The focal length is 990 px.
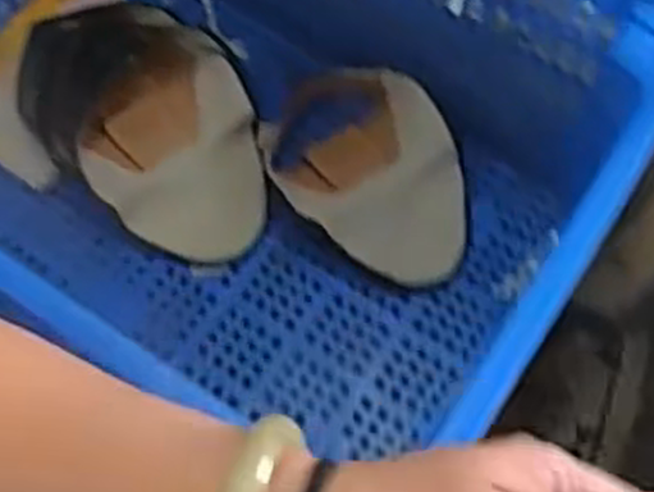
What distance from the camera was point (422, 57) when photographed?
0.856 meters

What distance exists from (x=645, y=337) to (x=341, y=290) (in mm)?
336

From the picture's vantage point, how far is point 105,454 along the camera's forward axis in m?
0.357

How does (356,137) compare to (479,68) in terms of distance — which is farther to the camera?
(356,137)

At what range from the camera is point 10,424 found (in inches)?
14.43

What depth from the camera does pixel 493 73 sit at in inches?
32.31

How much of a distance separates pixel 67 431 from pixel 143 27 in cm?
57.8

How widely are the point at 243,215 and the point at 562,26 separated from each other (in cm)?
32.5

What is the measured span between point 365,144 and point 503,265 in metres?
0.164

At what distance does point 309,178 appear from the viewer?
0.897 m

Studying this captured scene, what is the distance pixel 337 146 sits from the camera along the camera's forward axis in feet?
2.978

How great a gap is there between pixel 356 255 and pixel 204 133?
0.585 ft

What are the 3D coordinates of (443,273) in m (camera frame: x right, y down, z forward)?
(0.098, 0.022, 0.856)

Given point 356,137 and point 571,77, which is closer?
point 571,77

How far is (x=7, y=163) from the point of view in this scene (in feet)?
2.955

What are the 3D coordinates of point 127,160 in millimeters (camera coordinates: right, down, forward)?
(-179, -76, 880)

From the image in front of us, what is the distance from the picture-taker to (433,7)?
2.615ft

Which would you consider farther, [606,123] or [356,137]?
[356,137]

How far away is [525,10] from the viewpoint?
744 mm

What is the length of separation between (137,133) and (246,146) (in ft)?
0.325

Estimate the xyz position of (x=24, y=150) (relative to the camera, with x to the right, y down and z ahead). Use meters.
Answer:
(-0.276, -0.087, 0.893)
